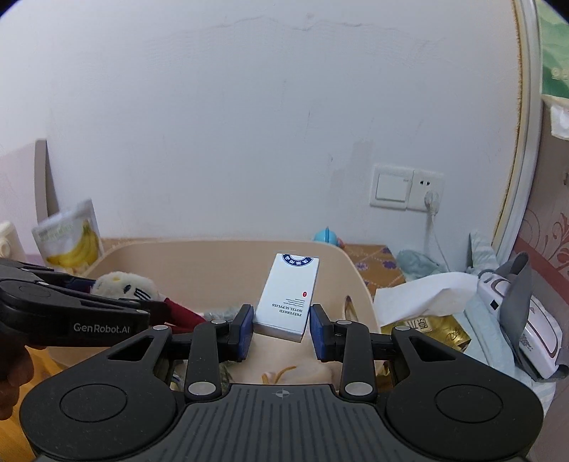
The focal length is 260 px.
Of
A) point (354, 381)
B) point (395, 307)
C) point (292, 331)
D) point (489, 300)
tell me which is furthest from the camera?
point (489, 300)

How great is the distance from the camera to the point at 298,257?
6.54 inches

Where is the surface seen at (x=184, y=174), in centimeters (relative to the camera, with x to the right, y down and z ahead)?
(-19.9, -15.2, 49.9)

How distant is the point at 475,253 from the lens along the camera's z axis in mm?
540

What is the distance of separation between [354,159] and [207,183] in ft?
0.967

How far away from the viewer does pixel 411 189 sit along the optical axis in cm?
50.3

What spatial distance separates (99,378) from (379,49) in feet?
1.855

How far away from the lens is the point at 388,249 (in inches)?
21.65

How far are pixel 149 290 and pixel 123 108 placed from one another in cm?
45.9

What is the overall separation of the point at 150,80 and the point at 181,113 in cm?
10.7

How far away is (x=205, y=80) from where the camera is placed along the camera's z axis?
1.334 feet

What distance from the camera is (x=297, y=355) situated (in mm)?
304

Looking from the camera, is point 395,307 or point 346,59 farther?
point 346,59

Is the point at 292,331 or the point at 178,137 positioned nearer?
the point at 292,331

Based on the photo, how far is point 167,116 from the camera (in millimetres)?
437

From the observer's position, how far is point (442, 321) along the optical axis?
26.2 centimetres

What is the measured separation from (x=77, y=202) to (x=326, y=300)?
24.99 inches

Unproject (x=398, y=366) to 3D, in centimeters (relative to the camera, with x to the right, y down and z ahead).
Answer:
(3.8, 3.8, 7.4)

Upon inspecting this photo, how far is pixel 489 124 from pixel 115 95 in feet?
2.697

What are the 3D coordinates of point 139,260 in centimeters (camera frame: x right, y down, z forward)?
(-19.0, 1.5, 31.6)

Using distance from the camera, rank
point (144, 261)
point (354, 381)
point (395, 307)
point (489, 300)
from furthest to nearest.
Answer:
point (489, 300) → point (144, 261) → point (395, 307) → point (354, 381)

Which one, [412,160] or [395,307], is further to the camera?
[412,160]

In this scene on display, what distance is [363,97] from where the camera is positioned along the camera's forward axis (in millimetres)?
420
